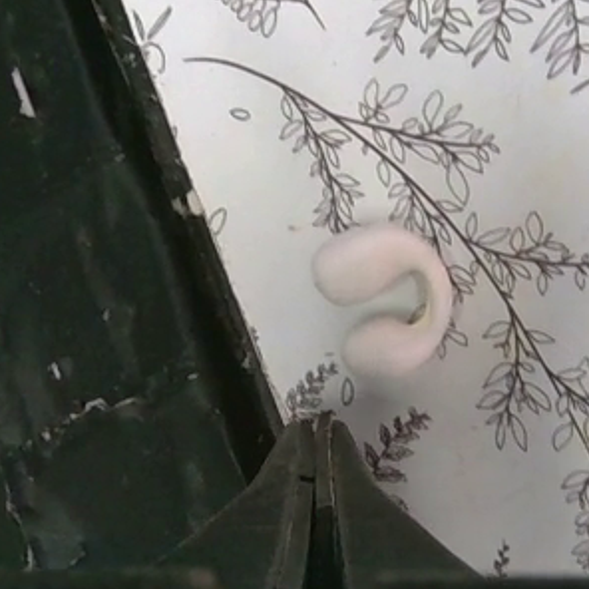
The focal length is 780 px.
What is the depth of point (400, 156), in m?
0.142
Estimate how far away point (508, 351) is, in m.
0.138
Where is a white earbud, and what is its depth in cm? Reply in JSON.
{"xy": [361, 261], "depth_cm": 14.5}
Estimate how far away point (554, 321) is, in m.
0.135
